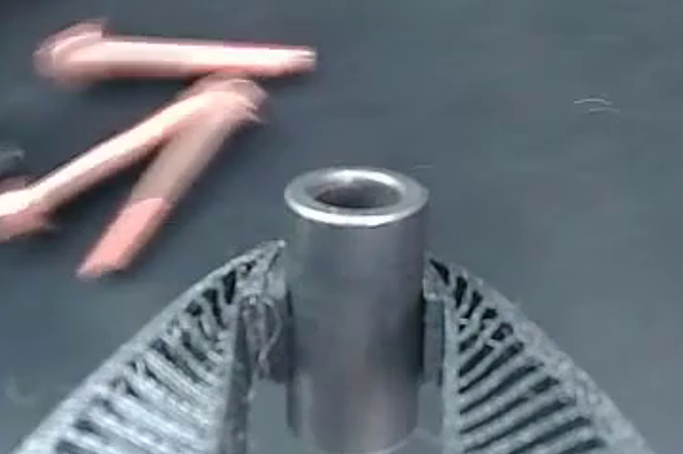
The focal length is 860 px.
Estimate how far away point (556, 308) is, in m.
0.260
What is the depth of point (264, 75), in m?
0.280
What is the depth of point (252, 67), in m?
0.279
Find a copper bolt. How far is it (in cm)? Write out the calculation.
Location: (187, 153)
Edge pixels: (84, 278), (251, 84)
Span in pixels = √((251 - 84)² + (278 - 84)²) = 256 px
Actual span ≈ 8.3 cm
Depth = focal length · actual span / span in pixels = 860 · 8.3 / 256 = 27.9 cm
